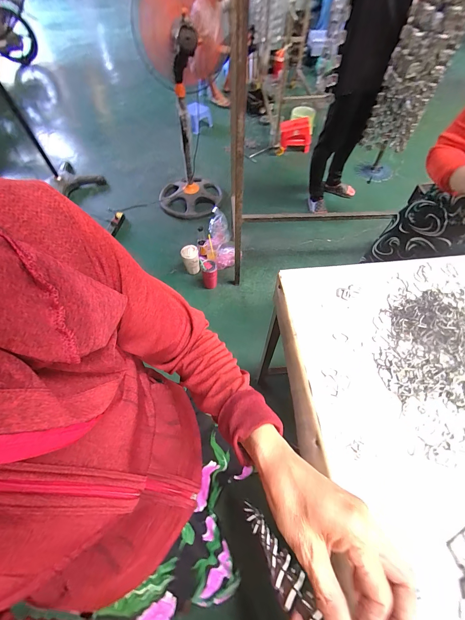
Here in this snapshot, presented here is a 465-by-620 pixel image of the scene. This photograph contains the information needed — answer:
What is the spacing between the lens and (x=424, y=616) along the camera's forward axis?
0.314 meters

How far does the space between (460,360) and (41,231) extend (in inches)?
25.40

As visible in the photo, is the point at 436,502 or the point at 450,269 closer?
the point at 436,502

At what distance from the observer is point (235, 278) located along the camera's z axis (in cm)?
155.3

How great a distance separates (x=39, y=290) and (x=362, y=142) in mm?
1915

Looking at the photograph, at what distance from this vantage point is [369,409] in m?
0.436

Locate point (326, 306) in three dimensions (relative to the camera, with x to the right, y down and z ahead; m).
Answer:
(0.197, -0.008, 0.542)

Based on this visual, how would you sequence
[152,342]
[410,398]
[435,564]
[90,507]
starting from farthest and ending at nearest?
[410,398]
[435,564]
[152,342]
[90,507]

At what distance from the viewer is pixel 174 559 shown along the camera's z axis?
0.383 meters

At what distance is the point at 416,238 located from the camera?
2.739 ft

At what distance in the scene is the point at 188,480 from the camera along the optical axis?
1.227ft

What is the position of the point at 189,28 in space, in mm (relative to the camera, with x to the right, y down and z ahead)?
(-187, -1218, 1120)

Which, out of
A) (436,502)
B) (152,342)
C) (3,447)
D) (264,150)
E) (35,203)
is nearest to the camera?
(3,447)

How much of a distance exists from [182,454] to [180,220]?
5.625ft

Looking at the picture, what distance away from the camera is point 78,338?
0.559 ft

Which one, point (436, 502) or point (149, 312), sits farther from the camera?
point (436, 502)

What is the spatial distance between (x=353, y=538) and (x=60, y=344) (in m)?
0.235

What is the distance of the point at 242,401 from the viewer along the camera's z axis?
272mm

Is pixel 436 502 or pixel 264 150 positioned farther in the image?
pixel 264 150

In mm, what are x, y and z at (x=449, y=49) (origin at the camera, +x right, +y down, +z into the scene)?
(991, -1190, 1182)

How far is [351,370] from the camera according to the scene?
18.47 inches

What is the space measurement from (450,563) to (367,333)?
1.093 feet

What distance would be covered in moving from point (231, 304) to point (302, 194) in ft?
3.807
